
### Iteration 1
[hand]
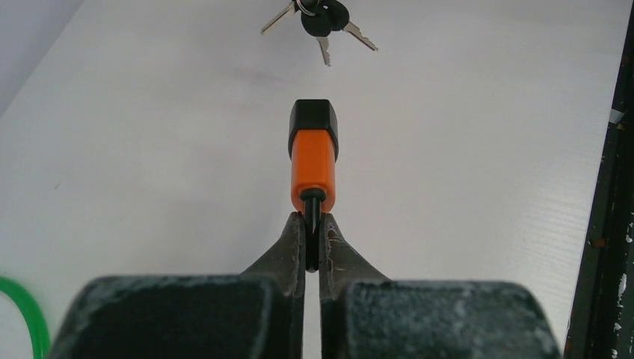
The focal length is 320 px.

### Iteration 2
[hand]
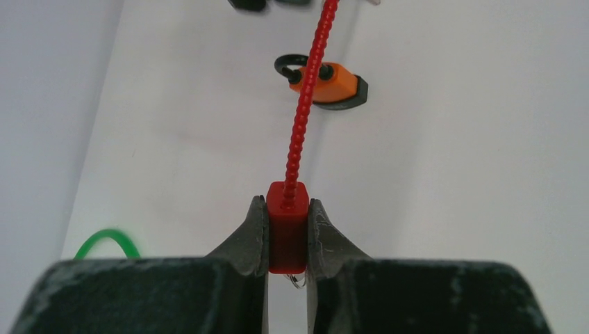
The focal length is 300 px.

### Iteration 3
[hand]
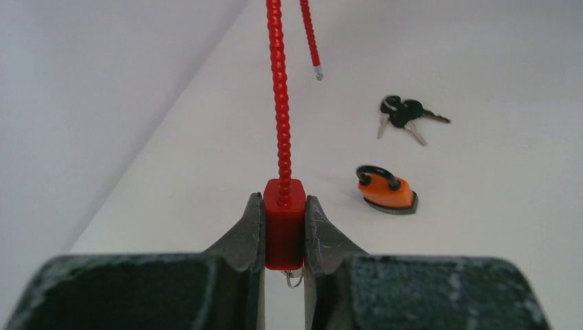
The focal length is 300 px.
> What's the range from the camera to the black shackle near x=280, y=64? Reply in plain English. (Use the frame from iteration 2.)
About 18.8cm from the camera.
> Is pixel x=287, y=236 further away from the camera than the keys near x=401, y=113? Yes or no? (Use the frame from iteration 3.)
no

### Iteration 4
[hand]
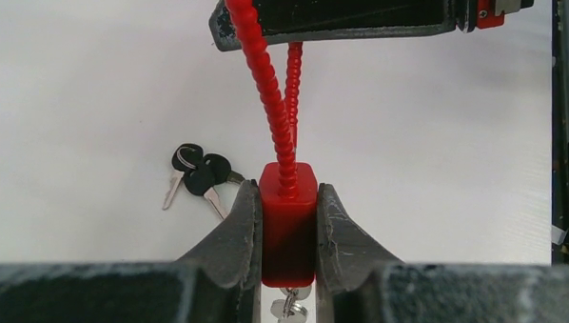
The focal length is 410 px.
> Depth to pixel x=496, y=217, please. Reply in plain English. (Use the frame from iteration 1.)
I'd estimate 25.9cm.
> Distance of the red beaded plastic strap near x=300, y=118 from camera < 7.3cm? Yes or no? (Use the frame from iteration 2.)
no
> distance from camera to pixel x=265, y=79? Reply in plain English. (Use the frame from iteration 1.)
36.3cm from the camera.
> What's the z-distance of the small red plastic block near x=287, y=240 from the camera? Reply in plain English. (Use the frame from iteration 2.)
Around 11.9cm.
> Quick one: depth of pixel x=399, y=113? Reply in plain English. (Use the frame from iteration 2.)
Close to 20.8cm.
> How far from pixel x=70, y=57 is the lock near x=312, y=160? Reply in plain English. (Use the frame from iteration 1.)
Approximately 51.8cm.
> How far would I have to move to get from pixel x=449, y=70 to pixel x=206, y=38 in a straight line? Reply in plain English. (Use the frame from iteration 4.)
22.9cm or so.
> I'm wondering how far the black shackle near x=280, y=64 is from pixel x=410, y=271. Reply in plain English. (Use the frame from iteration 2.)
Roughly 17.3cm.
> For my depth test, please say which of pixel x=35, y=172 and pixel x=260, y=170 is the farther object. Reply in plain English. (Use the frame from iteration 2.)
Pixel x=35, y=172, I'd say.
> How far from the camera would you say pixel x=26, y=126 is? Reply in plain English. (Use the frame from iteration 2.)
46.8cm or so.
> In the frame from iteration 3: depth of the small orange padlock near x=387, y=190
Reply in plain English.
The small orange padlock near x=387, y=190 sits about 24.6cm away.
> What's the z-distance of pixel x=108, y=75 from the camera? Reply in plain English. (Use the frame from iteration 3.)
About 51.1cm from the camera.
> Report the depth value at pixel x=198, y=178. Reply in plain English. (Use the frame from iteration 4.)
About 29.6cm from the camera.
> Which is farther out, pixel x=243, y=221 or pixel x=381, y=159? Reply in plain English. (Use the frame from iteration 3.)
It's pixel x=381, y=159.
